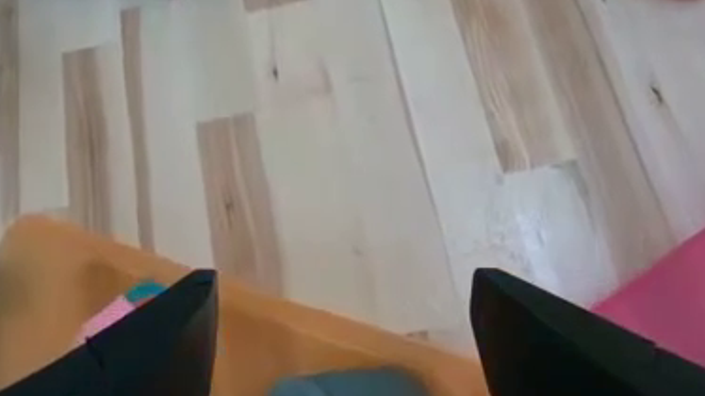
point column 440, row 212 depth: 36.2cm
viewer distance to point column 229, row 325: 34.3cm
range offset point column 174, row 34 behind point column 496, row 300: 30.4cm
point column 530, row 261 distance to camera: 35.2cm
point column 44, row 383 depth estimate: 6.1cm
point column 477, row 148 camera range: 37.3cm
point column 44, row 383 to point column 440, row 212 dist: 31.2cm
